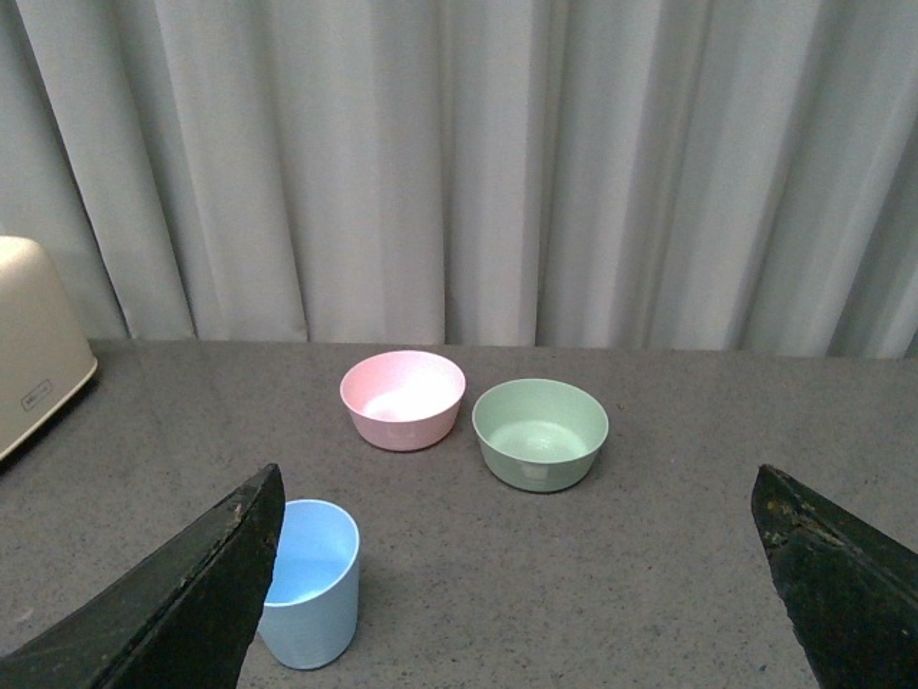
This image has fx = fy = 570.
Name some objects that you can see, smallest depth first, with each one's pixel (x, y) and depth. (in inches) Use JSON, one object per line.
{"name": "blue plastic cup", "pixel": [309, 619], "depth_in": 12.6}
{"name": "green bowl", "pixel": [542, 435], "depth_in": 21.6}
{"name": "beige plastic appliance", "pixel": [46, 358], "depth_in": 21.7}
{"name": "pink bowl", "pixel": [398, 399], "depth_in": 23.6}
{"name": "gray curtain", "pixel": [680, 174], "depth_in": 25.3}

